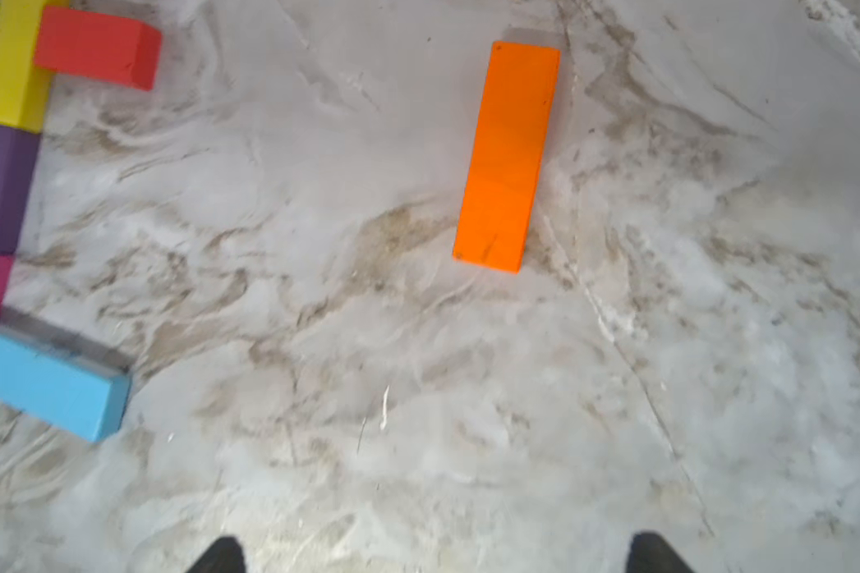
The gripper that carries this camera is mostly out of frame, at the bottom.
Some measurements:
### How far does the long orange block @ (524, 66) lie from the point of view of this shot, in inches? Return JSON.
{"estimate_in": 9.1}

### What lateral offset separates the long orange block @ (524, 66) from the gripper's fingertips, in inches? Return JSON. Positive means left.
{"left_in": -1.3}

